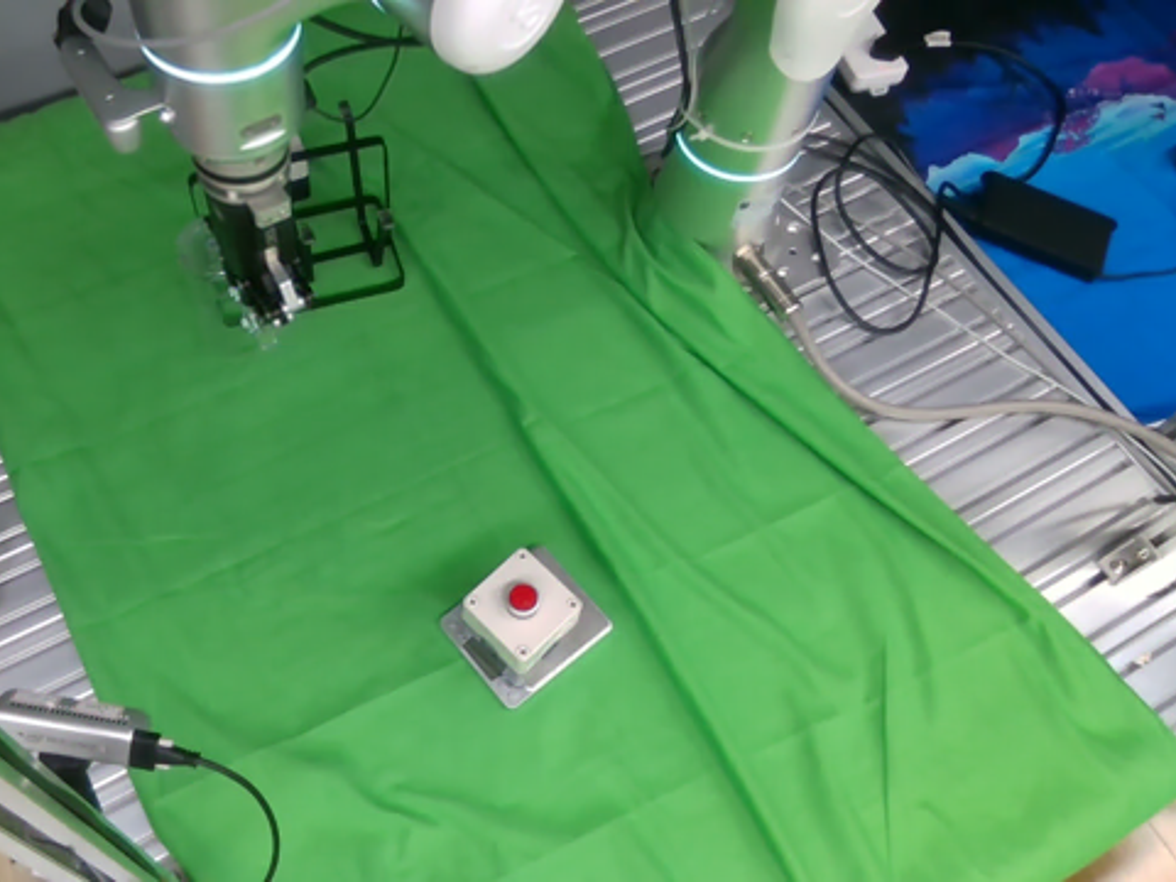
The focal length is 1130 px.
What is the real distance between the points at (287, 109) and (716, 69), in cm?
44.7
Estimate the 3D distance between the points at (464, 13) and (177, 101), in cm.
19.9
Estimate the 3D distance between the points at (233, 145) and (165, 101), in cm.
5.0
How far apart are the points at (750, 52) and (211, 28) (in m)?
0.506
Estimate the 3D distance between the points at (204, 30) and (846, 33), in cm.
56.2
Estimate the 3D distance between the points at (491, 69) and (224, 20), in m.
0.156
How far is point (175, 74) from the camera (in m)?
0.687
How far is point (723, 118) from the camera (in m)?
1.022
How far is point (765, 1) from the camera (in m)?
0.898
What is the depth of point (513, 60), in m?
0.669
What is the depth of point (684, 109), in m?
1.067
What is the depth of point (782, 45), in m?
0.924
